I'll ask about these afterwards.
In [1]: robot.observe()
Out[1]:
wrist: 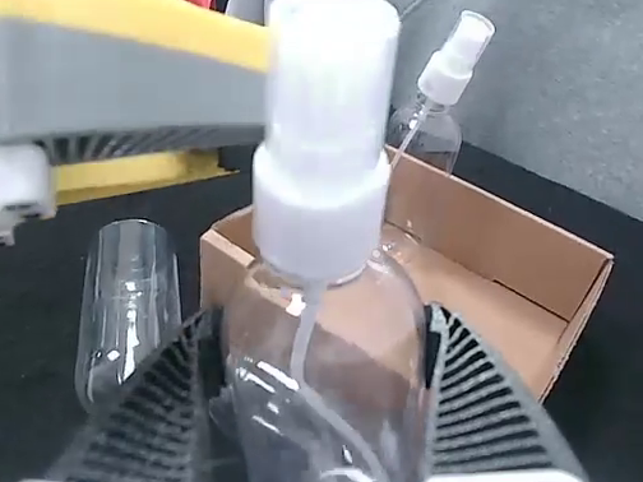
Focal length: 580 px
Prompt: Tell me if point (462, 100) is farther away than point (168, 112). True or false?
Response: true

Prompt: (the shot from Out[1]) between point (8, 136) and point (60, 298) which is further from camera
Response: point (60, 298)

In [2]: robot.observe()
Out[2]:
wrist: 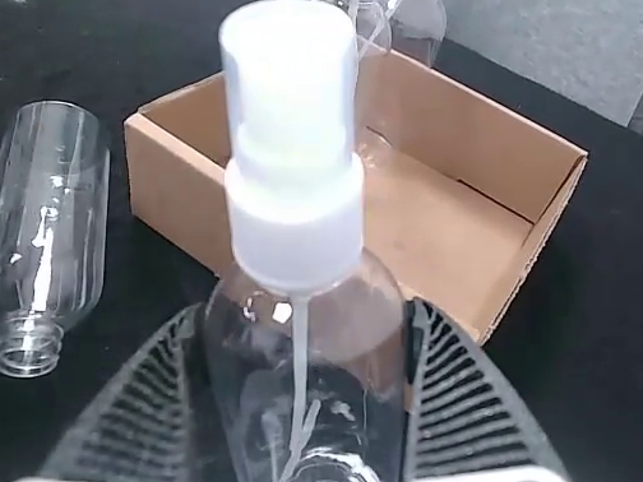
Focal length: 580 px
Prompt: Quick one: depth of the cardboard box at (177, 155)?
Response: 0.214 meters

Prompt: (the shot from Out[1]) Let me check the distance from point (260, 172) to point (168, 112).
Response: 0.017 meters

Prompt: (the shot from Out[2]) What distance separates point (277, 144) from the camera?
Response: 0.085 meters

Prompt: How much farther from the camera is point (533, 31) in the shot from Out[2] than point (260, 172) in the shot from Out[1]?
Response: 0.350 meters

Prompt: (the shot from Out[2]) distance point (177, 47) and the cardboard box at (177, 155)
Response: 0.167 meters

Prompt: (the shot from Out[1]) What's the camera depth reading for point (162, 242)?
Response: 0.285 meters

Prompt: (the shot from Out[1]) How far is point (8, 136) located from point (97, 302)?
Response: 0.189 meters

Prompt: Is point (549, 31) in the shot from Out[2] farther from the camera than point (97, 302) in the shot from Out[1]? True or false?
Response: true

